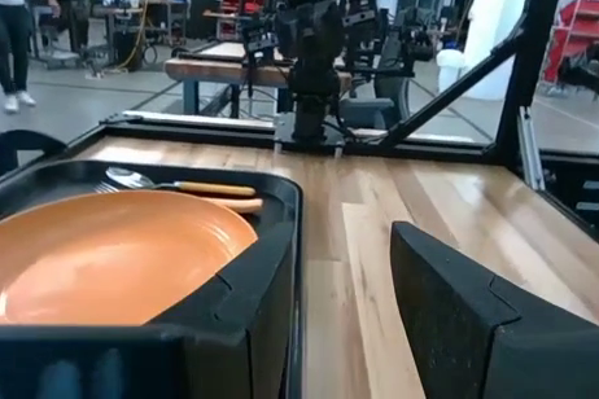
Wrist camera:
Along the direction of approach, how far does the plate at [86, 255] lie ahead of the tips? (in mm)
Around 250 mm.
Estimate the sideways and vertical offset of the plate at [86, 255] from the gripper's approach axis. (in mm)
224 mm left; 158 mm down.
